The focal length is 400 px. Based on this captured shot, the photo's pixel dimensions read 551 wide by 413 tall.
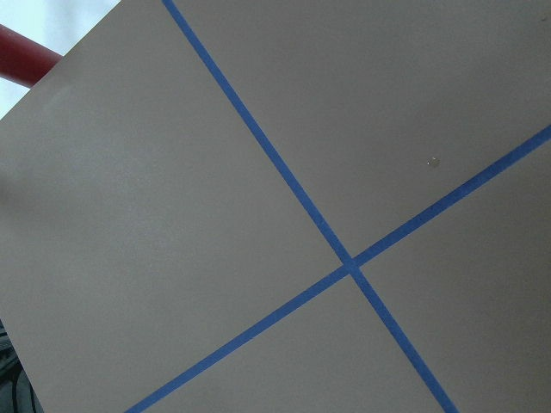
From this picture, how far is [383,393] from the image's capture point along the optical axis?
14.38 inches

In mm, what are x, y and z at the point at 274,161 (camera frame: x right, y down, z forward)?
(-2, -48, 406)

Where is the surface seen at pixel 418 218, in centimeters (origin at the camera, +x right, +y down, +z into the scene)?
(13.0, 0.9, 36.4)

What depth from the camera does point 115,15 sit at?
470 millimetres

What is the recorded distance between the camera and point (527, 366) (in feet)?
1.094

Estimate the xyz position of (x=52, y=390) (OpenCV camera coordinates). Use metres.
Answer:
(-0.265, 0.215, 0.473)

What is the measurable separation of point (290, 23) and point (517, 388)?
15.57 inches

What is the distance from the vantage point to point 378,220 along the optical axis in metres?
0.374

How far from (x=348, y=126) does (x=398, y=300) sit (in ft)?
0.556

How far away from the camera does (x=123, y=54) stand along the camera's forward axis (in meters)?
0.465

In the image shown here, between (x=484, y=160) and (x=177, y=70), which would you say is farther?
(x=177, y=70)

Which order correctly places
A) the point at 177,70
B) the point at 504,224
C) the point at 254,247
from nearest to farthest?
the point at 504,224 < the point at 254,247 < the point at 177,70

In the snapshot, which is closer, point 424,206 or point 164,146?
point 424,206

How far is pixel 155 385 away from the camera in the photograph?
0.433m

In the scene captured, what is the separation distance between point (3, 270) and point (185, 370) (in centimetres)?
27.6

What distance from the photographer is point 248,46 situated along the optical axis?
1.376 feet

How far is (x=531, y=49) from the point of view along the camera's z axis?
13.51 inches

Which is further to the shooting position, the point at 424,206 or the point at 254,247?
the point at 254,247

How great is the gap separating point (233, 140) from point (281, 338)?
8.15 inches

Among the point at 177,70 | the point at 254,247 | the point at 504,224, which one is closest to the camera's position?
the point at 504,224

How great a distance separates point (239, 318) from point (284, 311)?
4.9 cm

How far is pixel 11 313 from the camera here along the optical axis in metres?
0.496

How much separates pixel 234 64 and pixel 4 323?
16.78 inches
